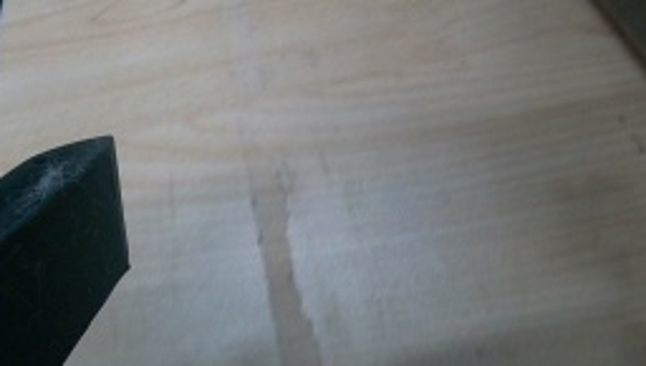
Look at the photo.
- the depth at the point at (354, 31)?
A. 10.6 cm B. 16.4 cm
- B
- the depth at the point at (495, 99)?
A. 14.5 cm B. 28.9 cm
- A
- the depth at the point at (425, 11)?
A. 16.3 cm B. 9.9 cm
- A
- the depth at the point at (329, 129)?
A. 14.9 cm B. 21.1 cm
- A
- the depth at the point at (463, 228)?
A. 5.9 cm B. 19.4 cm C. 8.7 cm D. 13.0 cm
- D
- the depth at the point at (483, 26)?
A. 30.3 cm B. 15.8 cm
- B
